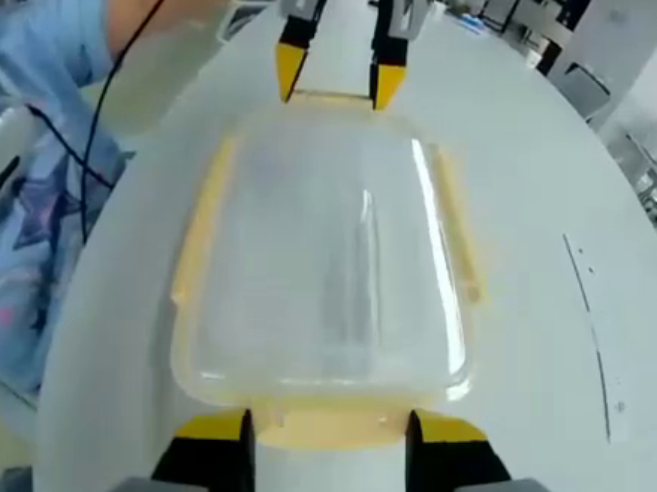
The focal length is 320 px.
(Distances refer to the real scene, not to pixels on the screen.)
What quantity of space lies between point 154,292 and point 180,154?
16.2 centimetres

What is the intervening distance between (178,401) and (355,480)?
0.131 meters

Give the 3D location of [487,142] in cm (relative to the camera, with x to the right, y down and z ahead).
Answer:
(25.6, -17.4, 44.9)

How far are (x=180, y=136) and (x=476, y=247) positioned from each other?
350 mm

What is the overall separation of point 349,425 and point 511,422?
0.195m

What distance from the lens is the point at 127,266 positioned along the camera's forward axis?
22.2 cm

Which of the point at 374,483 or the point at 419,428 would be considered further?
the point at 374,483

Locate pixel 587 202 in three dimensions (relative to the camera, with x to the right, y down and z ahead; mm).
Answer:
(501, -100, 458)

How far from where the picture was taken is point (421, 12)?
0.557 feet

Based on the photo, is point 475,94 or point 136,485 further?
point 475,94

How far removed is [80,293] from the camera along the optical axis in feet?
0.654

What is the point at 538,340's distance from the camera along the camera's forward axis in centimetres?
25.8

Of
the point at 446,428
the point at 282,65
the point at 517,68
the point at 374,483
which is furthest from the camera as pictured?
the point at 517,68

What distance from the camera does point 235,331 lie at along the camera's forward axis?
0.192 meters

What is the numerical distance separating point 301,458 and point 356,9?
1.172 meters

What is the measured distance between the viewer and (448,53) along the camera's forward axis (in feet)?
2.418

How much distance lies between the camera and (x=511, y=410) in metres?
0.212

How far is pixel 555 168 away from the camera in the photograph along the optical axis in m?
0.489

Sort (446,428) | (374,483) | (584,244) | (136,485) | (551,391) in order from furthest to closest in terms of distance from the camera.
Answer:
(584,244) → (551,391) → (374,483) → (446,428) → (136,485)

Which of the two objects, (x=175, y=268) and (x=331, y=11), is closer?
(x=175, y=268)

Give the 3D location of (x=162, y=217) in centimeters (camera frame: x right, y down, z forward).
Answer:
(-14.9, -2.8, 25.5)

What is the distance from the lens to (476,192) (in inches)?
14.29

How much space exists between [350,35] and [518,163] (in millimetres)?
486
